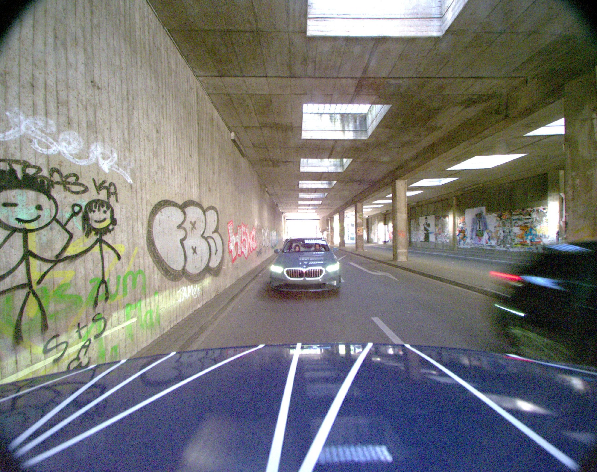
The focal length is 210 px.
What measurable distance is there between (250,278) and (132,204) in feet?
19.0

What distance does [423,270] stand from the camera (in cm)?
847

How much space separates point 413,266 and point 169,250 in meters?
9.49

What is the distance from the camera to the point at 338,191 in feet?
50.8

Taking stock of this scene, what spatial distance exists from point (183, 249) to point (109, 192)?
5.60 feet

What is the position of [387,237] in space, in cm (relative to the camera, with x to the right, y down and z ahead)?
(1315, -8, 3139)

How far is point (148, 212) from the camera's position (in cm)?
302

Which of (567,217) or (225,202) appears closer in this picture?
(567,217)

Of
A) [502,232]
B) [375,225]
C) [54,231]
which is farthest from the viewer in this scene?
[375,225]

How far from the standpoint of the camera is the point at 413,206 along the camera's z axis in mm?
23710

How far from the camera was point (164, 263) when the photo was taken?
131 inches

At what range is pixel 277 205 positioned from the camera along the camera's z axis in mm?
22520

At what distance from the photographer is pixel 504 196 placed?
13.5 metres

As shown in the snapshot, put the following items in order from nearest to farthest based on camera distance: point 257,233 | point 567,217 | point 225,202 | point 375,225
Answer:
point 567,217 → point 225,202 → point 257,233 → point 375,225

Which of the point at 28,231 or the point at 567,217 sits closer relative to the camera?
the point at 28,231

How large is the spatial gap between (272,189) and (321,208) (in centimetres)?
1139

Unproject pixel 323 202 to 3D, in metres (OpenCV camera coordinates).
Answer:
(2.39, -3.53, 20.70)

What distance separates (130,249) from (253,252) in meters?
7.39

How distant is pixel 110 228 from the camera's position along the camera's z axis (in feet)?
7.88

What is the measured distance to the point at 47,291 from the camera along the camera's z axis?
179 centimetres

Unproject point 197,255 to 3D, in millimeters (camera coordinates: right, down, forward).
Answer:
(-2169, 359, 4436)

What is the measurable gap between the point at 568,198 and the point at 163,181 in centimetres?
709

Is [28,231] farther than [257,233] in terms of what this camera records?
No
